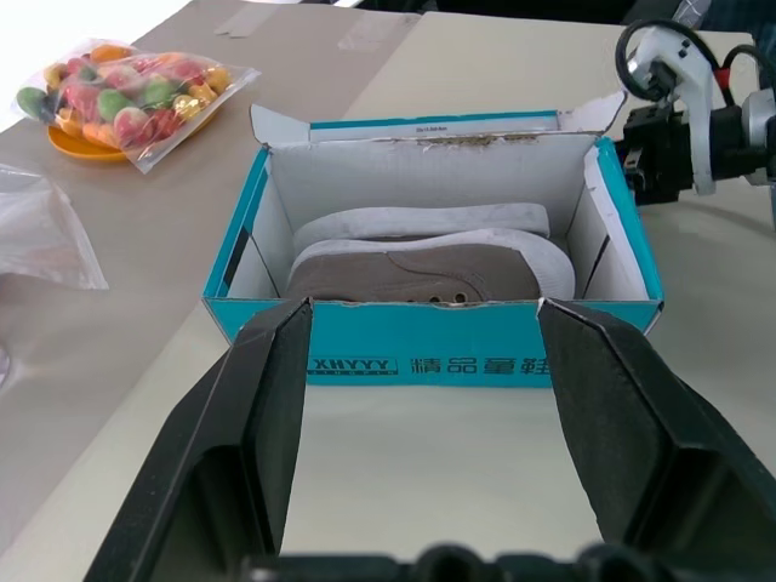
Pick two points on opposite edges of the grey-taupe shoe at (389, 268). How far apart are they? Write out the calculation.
Real span ≈ 16.1 cm
Edges: (292, 272), (570, 262)
Apparent span = √((570 − 292)² + (272 − 262)²) = 278 px
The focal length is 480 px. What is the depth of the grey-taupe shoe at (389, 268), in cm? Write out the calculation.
Depth = focal length × real span ÷ apparent span = 480 × 16.1 ÷ 278 = 27.8 cm
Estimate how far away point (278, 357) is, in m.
0.072
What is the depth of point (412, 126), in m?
0.322
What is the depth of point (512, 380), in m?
0.267
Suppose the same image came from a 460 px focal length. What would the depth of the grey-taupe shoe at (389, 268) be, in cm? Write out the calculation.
Depth = focal length × real span ÷ apparent span = 460 × 16.1 ÷ 278 = 26.6 cm
